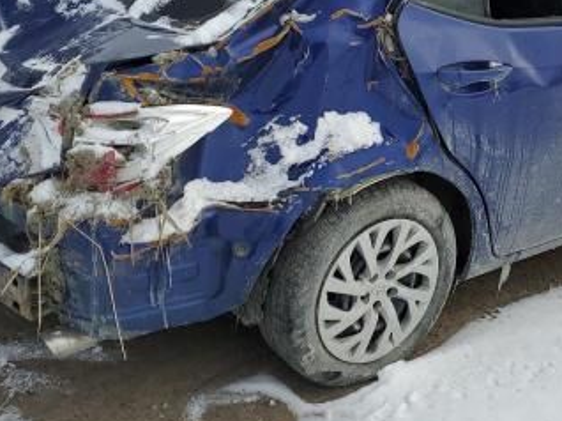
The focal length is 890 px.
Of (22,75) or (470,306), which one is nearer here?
(22,75)

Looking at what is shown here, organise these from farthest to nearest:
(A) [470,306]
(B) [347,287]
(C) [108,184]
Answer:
1. (A) [470,306]
2. (B) [347,287]
3. (C) [108,184]

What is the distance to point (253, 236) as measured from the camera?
244cm

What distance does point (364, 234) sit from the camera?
2633 millimetres

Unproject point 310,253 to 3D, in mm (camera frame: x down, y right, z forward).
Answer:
(122, 85, 2553)

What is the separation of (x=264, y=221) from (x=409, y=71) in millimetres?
626

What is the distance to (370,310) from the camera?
2.78 metres

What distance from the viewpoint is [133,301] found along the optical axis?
7.94ft

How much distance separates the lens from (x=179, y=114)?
7.63 ft

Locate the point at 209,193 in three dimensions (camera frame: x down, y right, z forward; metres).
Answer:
(-0.05, -0.18, 2.35)

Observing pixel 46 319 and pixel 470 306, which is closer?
pixel 46 319

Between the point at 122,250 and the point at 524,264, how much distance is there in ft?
6.55

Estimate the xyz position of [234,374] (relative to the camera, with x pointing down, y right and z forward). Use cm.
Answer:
(53, -15, 298)

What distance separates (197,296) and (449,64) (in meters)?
1.01

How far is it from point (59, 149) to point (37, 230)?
8.4 inches

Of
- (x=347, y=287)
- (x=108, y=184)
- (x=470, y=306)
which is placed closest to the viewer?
(x=108, y=184)

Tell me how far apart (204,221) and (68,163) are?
37 centimetres

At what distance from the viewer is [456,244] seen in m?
2.97

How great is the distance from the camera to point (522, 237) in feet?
10.1

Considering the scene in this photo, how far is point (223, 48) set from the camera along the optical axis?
7.96 ft

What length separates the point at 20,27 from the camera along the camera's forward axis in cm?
281

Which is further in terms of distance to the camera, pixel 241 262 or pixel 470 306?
pixel 470 306

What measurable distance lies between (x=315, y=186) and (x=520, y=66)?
0.85 m
